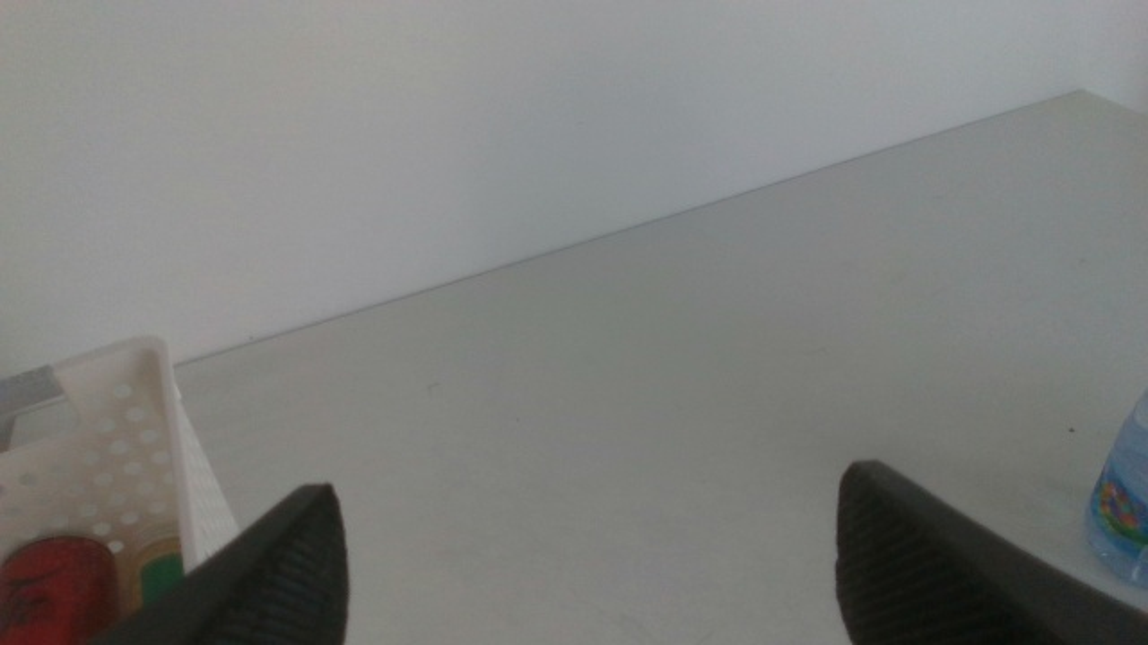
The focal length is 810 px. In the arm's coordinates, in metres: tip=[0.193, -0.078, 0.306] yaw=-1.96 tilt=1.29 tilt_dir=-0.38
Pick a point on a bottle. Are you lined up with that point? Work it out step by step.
Bottle: at (1125, 502)
Spot straight below the gripper: below the picture
Gap right in the picture ≈ 0.244 m
Gap up in the picture ≈ 0.177 m
Picture right, in the arm's axes = (cos(yaw), sin(yaw)) = (cos(-1.96), sin(-1.96)) = (-0.379, -0.925)
Picture up, in the arm's axes = (-sin(yaw), cos(yaw)) = (0.925, -0.379)
Move = gap right × picture right + gap up × picture up = 0.244 × (-0.379, -0.925) + 0.177 × (0.925, -0.379) = (0.071, -0.293) m
New position = tip + move = (0.193, -0.078) + (0.071, -0.293) = (0.264, -0.371) m
Distance to move = √(0.071² + (-0.293)²) = 0.301 m
Lined up (within 0.02 m)? 0.301 ≥ 0.02, so no
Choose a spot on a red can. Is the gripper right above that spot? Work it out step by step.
Red can: at (54, 583)
Spot straight below the gripper: below the picture
Gap right in the picture ≈ -0.283 m
Gap up in the picture ≈ 0.176 m
Picture right, in the arm's axes = (cos(yaw), sin(yaw)) = (cos(-1.96), sin(-1.96)) = (-0.379, -0.925)
Picture up, in the arm's axes = (-sin(yaw), cos(yaw)) = (0.925, -0.379)
Move = gap right × picture right + gap up × picture up = -0.283 × (-0.379, -0.925) + 0.176 × (0.925, -0.379) = (0.270, 0.195) m
New position = tip + move = (0.193, -0.078) + (0.270, 0.195) = (0.463, 0.117) m
Distance to move = √(0.270² + 0.195²) = 0.333 m
Lined up (within 0.02 m)? 0.333 ≥ 0.02, so no
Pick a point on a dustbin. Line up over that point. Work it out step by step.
Dustbin: at (126, 430)
Spot straight below the gripper: below the picture
Gap right in the picture ≈ -0.252 m
Gap up in the picture ≈ 0.236 m
Picture right, in the arm's axes = (cos(yaw), sin(yaw)) = (cos(-1.96), sin(-1.96)) = (-0.379, -0.925)
Picture up, in the arm's axes = (-sin(yaw), cos(yaw)) = (0.925, -0.379)
Move = gap right × picture right + gap up × picture up = -0.252 × (-0.379, -0.925) + 0.236 × (0.925, -0.379) = (0.314, 0.144) m
New position = tip + move = (0.193, -0.078) + (0.314, 0.144) = (0.507, 0.066) m
Distance to move = √(0.314² + 0.144²) = 0.345 m
Lined up to begin with (within 0.02 m)? 0.345 ≥ 0.02, so no
